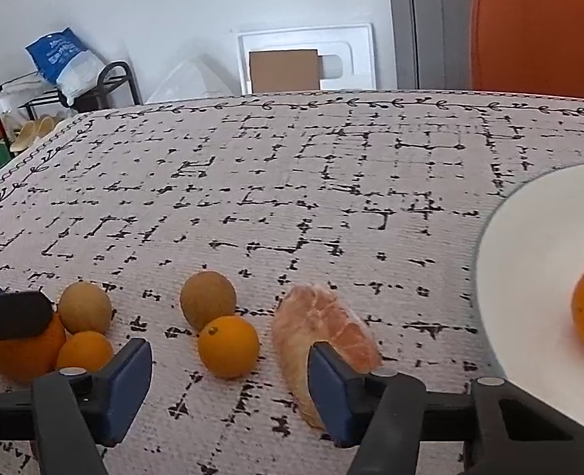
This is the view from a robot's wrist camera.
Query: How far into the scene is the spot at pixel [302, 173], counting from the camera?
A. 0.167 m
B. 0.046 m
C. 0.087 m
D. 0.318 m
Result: D
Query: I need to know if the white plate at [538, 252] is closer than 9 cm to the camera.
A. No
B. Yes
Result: A
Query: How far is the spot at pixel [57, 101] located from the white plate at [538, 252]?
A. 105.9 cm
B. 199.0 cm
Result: B
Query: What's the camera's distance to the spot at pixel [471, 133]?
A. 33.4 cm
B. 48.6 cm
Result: A
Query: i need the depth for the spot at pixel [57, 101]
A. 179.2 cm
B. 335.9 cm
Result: A
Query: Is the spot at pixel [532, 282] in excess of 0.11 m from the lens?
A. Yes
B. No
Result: A
